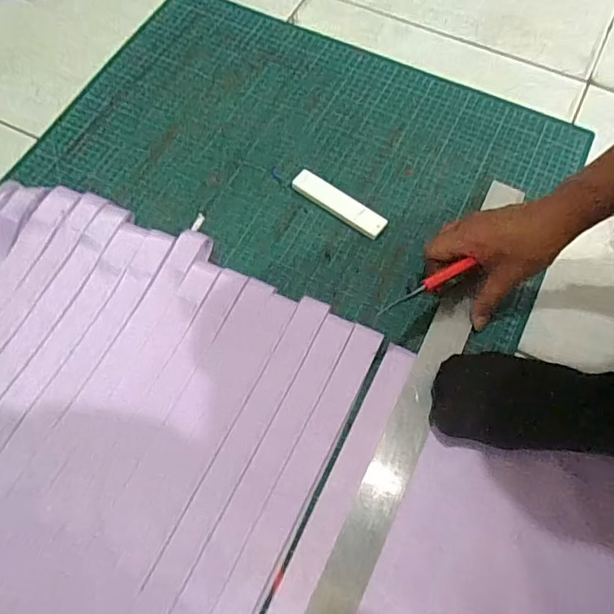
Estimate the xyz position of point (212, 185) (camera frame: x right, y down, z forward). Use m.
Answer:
(-0.111, -0.140, 0.571)

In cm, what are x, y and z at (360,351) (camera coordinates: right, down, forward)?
(5.3, 4.6, 48.0)

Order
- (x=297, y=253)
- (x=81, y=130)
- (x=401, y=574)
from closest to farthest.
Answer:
1. (x=401, y=574)
2. (x=297, y=253)
3. (x=81, y=130)

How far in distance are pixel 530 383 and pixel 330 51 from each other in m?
0.491

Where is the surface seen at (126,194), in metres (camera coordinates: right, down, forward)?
(-0.208, -0.128, 0.560)

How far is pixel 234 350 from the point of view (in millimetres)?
467

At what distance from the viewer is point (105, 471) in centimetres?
41.6

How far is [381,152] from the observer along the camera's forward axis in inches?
23.59

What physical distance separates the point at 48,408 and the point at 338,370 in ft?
0.905

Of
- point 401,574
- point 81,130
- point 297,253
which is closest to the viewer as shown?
point 401,574

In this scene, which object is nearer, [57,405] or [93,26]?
[57,405]

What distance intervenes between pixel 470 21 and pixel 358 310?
18.73 inches

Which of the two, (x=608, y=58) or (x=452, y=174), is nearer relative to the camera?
(x=452, y=174)

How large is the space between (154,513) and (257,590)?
4.38 inches

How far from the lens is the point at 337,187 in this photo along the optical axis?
56.4 cm

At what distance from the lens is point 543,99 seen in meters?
0.654

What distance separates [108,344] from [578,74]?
0.683 m

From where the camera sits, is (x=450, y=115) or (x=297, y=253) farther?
(x=450, y=115)

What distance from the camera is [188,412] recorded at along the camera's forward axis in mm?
443

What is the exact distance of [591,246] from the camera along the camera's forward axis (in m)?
0.537

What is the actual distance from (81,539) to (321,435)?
22.9 cm

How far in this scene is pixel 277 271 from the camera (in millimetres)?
522

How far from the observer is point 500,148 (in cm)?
60.6
